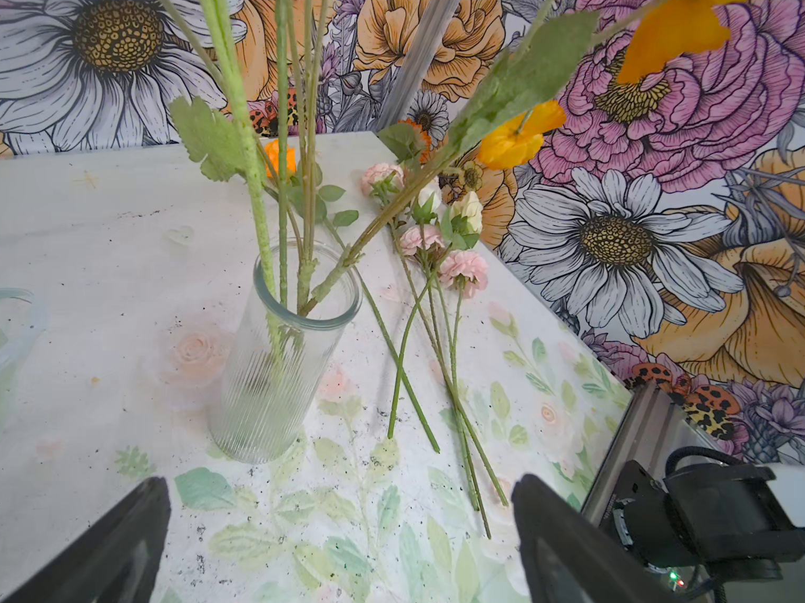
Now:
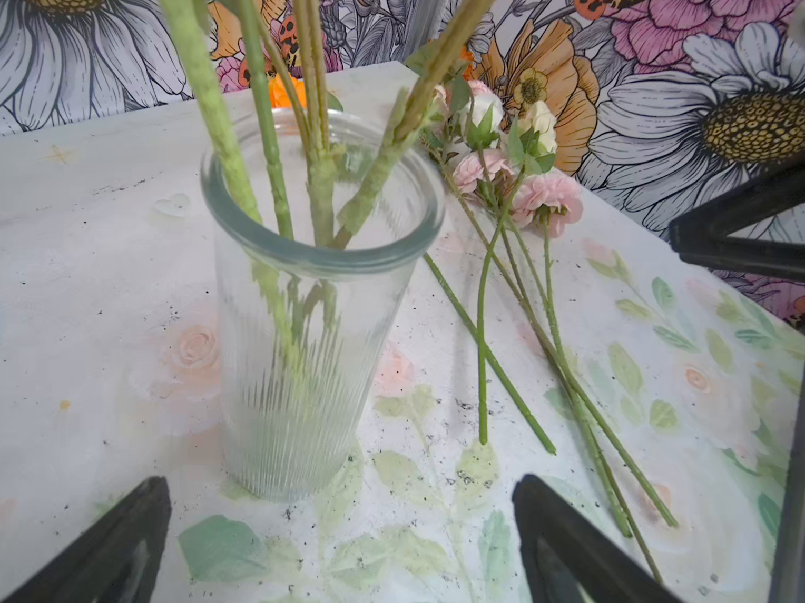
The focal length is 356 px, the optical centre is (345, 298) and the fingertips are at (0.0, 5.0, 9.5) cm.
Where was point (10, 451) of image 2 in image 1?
[56, 408]
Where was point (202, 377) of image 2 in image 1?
[196, 371]
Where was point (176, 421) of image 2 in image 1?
[176, 401]
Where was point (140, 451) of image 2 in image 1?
[150, 419]
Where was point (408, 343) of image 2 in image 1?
[348, 365]
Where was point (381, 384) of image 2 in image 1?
[325, 391]
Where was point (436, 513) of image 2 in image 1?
[352, 482]
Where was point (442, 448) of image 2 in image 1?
[362, 440]
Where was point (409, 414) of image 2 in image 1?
[343, 415]
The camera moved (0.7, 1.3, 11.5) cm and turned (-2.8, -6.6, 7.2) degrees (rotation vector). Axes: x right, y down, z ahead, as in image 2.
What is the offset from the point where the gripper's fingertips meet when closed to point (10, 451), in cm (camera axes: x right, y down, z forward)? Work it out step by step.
Match in image 1: (56, 408)
Lens distortion: small
Without the rotation = (56, 408) rotated by (2.8, 6.6, -7.2) degrees = (135, 411)
Disparity in x = 135 - 10 = 125 px
Pixels from centre = 135 - 345 = -210 px
Depth = (focal length * move right - pixels from centre * move ahead) / disparity = (356 * 0.7 - (-210) * 11.5) / 125 = (249.2 - (-2415)) / 125 = 2664.2 / 125 = 21.3 cm
Right of the camera ≈ -20.0 cm
Down from the camera ≈ 8.7 cm
Offset = (right, down, depth) - fingertips = (-20.0, 8.7, 21.3) - (0.0, 5.0, 9.5) = (-20.0, 3.7, 11.8) cm
Would closing now pinch that exact spot? no
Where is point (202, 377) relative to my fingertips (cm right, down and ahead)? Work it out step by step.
Match in image 1: (196, 371)
Lens distortion: small
Without the rotation = (196, 371) rotated by (2.8, 6.6, -7.2) degrees = (252, 365)
Disparity in x = 252 - 202 = 50 px
Pixels from centre = 252 - 345 = -93 px
Depth = (focal length * move right - pixels from centre * move ahead) / disparity = (356 * 0.7 - (-93) * 11.5) / 50 = (249.2 - (-1069.5)) / 50 = 1318.7 / 50 = 26.4 cm
Right of the camera ≈ -10.6 cm
Down from the camera ≈ 5.5 cm
Offset = (right, down, depth) - fingertips = (-10.6, 5.5, 26.4) - (0.0, 5.0, 9.5) = (-10.6, 0.5, 16.9) cm
Would closing now pinch that exact spot? no
